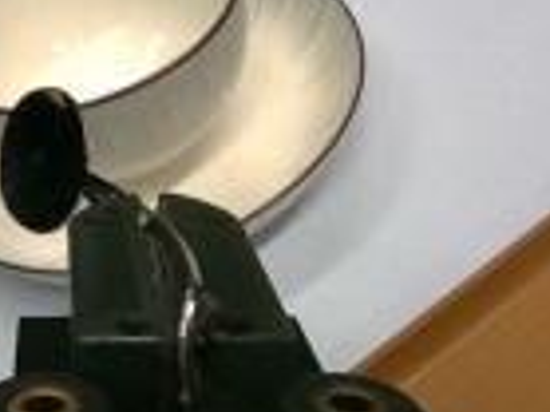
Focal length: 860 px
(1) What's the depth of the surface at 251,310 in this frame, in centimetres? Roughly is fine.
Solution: 9 centimetres
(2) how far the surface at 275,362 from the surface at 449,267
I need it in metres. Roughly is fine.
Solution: 0.22 metres
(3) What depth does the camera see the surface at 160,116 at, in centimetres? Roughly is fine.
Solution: 29 centimetres
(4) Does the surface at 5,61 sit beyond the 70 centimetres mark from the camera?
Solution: No
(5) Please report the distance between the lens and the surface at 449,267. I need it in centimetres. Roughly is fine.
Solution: 30 centimetres
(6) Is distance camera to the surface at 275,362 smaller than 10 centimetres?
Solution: Yes
